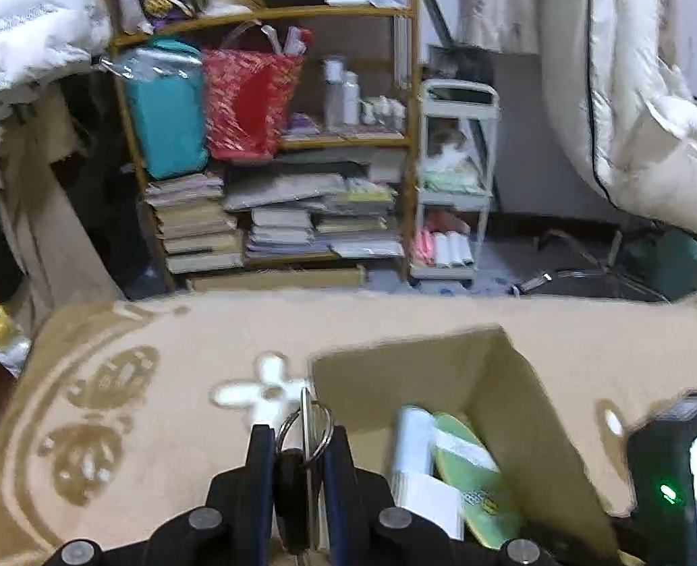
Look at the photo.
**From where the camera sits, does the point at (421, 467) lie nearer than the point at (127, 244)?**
yes

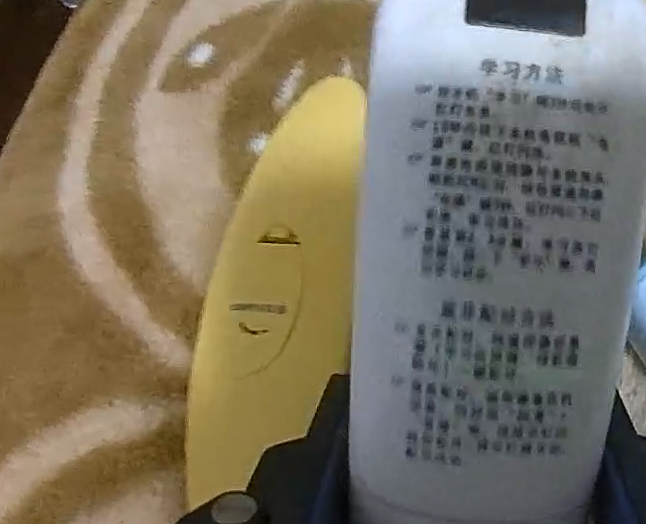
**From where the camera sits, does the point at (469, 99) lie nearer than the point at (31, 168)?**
yes

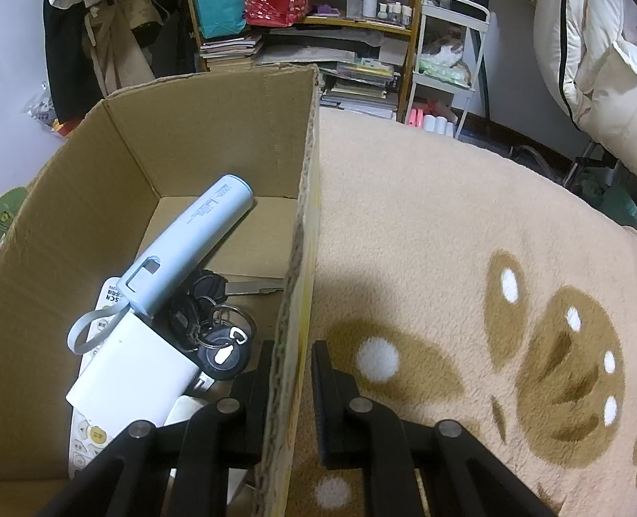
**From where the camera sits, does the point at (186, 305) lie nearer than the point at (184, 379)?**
no

